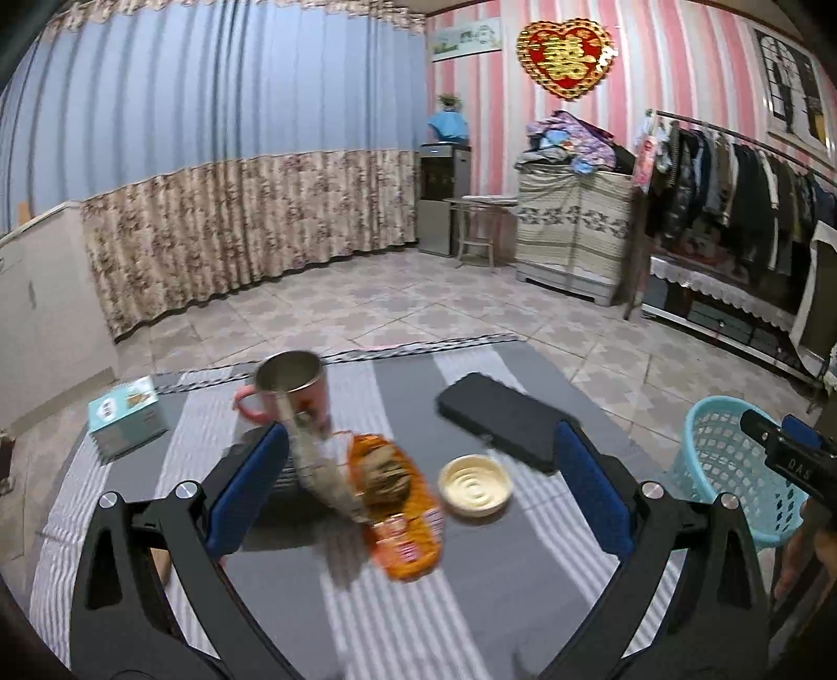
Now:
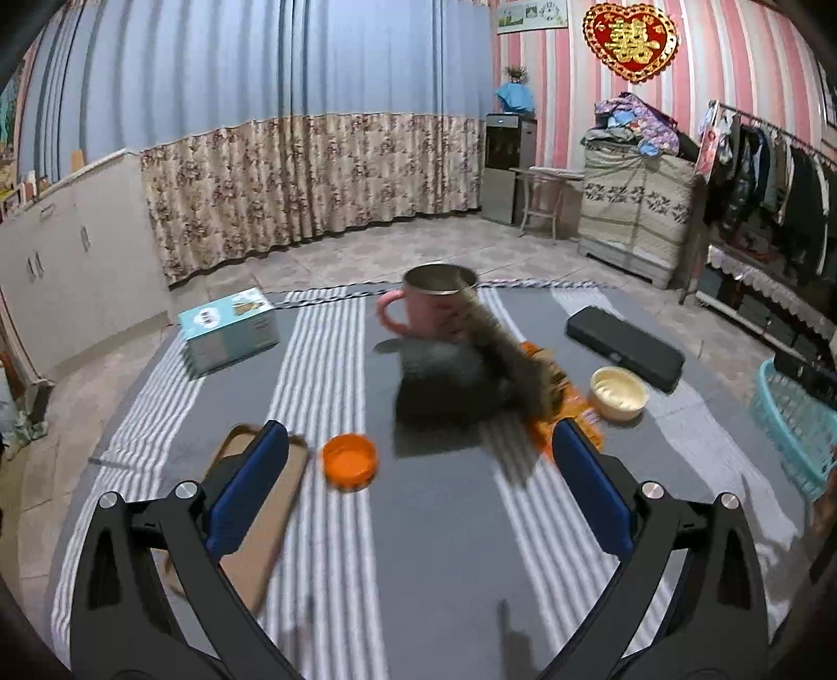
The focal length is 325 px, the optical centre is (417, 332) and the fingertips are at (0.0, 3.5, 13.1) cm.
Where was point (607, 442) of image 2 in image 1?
[453, 543]
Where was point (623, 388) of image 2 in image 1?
[485, 478]
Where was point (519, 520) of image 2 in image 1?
[338, 621]
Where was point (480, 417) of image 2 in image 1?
[310, 518]
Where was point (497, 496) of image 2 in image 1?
[320, 596]
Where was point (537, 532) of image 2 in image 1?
[355, 633]
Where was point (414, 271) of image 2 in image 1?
[271, 361]
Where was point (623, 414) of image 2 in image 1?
[475, 511]
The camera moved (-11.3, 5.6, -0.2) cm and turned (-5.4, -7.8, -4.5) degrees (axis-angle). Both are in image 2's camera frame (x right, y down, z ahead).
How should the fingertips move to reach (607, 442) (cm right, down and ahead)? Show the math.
In image 1: (453, 543)
Lens distortion: too large to triangulate
Depth by eye ≈ 22.5 cm
Right of the camera ≈ 15.8 cm
Down from the camera ≈ 9.1 cm
From the fingertips = (right, down, depth) − fingertips = (15.8, 9.1, 22.5) − (0.0, 3.5, 13.1) = (15.8, 5.6, 9.4) cm
Would closing now pinch that exact spot? no
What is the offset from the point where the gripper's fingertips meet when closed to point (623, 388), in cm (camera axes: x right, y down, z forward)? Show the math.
In image 1: (485, 478)
Lens distortion: too large to triangulate
Depth by eye ≈ 26.8 cm
Right of the camera ≈ 20.2 cm
Down from the camera ≈ 5.5 cm
From the fingertips = (right, down, depth) − fingertips = (20.2, 5.5, 26.8) − (0.0, 3.5, 13.1) = (20.2, 2.0, 13.7) cm
Would closing now pinch that exact spot? no
